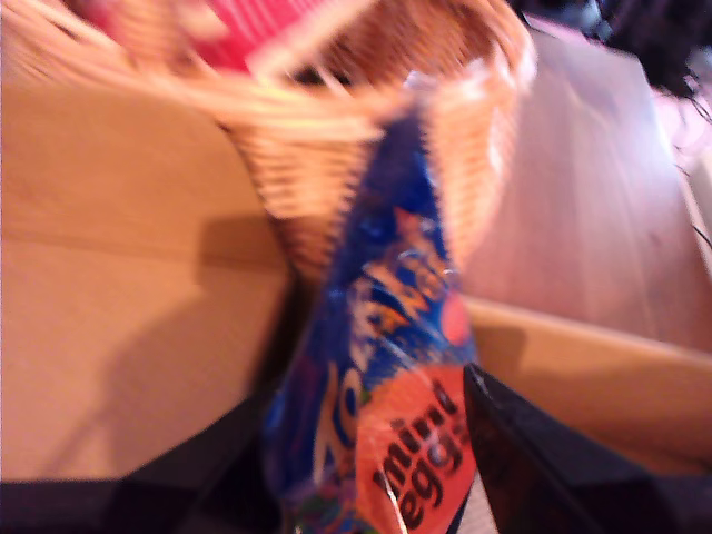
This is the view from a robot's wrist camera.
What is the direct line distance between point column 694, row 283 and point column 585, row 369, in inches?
5.1 in

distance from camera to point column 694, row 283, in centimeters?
31.9 cm

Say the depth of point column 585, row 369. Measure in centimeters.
24.6 cm

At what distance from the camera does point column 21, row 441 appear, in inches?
7.3 in

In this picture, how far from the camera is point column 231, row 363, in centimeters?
22.4 cm

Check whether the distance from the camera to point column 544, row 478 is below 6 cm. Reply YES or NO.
NO

